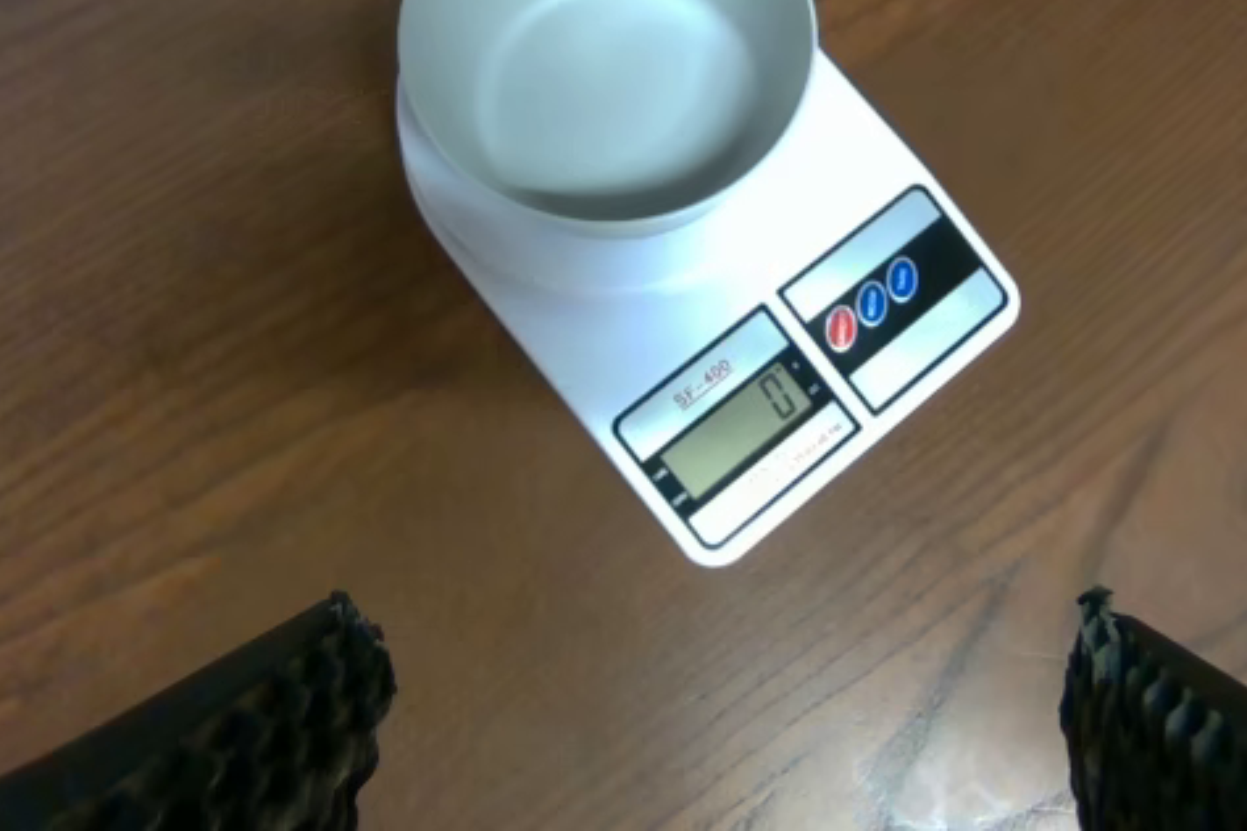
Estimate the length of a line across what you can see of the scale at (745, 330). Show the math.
Real size ≈ 15.2 cm
Edges: (525, 352), (855, 91)
Apparent size = √((855 − 525)² + (352 − 91)²) = 421 px
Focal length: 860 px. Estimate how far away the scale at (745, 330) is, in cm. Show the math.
Distance from the camera = focal length × real size / apparent size = 860 × 15.2 / 421 = 31.0 cm
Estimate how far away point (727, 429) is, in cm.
29.0
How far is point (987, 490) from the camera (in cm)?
30.9
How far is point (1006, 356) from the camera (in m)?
0.32
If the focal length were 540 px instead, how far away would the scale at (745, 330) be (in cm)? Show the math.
Distance from the camera = focal length × real size / apparent size = 540 × 15.2 / 421 = 19.5 cm
